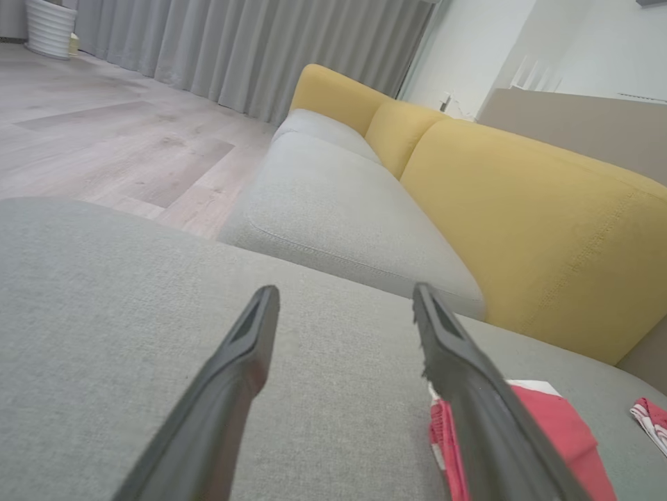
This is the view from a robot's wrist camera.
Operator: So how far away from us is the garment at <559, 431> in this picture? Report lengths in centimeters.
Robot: 23.4 cm
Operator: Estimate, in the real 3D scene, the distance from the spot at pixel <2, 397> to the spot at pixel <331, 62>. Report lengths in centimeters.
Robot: 374.3 cm
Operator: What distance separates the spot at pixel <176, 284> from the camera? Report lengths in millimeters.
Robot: 319 mm
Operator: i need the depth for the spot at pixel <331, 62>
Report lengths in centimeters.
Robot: 339.2 cm
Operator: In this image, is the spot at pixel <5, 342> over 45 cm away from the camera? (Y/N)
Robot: N
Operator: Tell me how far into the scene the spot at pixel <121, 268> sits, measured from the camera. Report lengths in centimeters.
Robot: 31.4 cm
